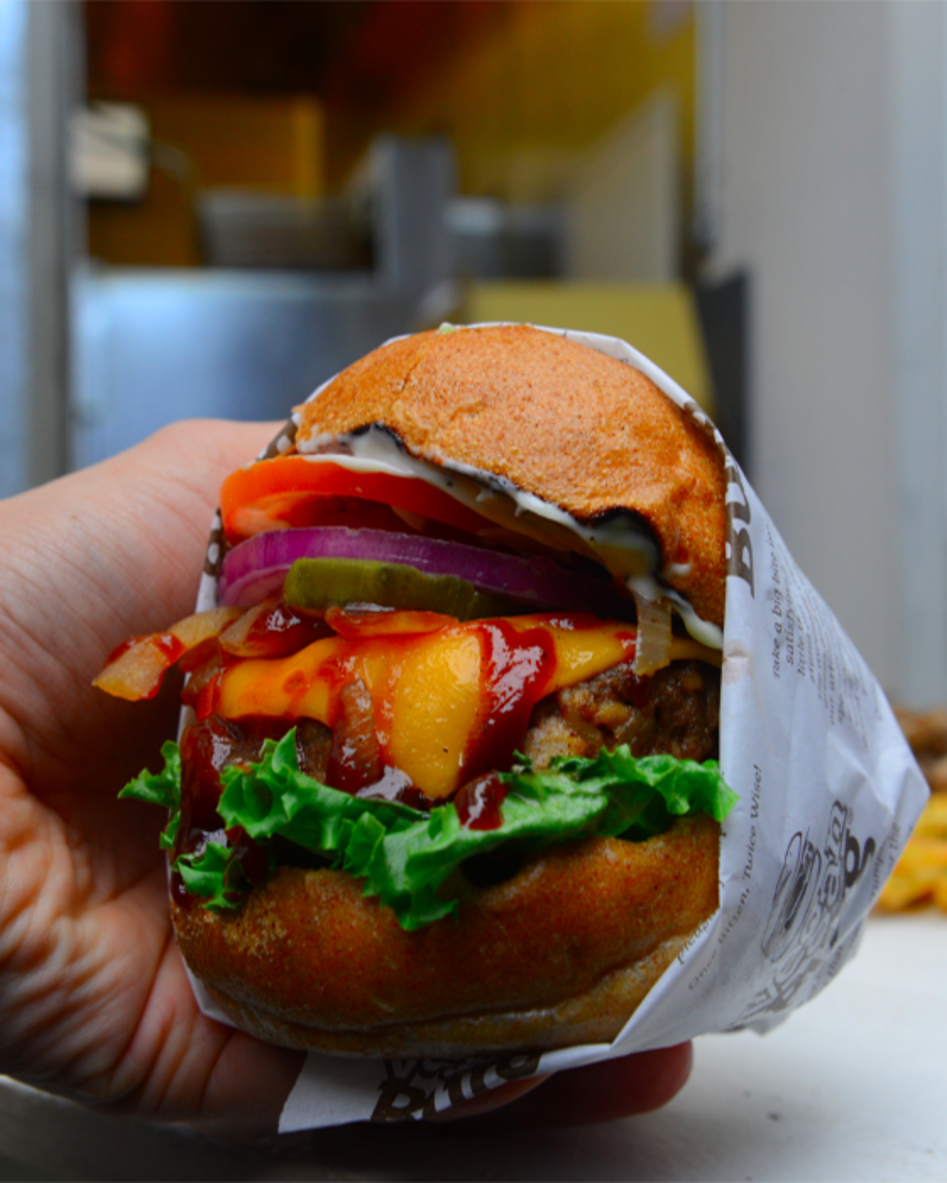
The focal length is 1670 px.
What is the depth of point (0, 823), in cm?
29.6
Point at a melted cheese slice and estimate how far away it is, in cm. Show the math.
Pixel: (437, 683)
Endpoints: (213, 707), (717, 653)
Span in the image = sqrt((717 - 213)^2 + (707 - 653)^2) = 507 px
Actual span: about 8.2 cm
Depth = focal length * actual span / span in the image = 1670 * 8.2 / 507 = 27.0 cm
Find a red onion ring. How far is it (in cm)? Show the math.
Pixel: (420, 553)
Endpoints: (230, 553), (629, 600)
Span in the image = sqrt((629 - 230)^2 + (600 - 553)^2) = 402 px
Actual span: about 6.9 cm
Depth = focal length * actual span / span in the image = 1670 * 6.9 / 402 = 28.7 cm
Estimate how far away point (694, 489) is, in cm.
28.2
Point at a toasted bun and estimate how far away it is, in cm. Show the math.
Pixel: (462, 967)
Endpoints: (208, 987), (716, 906)
Span in the image = sqrt((716 - 208)^2 + (987 - 906)^2) = 514 px
Actual span: about 8.1 cm
Depth = focal length * actual span / span in the image = 1670 * 8.1 / 514 = 26.3 cm
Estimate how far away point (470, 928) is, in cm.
25.8
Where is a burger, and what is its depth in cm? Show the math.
Pixel: (452, 707)
Endpoints: (371, 1052), (538, 332)
Span in the image = sqrt((538 - 371)^2 + (1052 - 332)^2) = 739 px
Actual span: about 12.1 cm
Depth = focal length * actual span / span in the image = 1670 * 12.1 / 739 = 27.3 cm
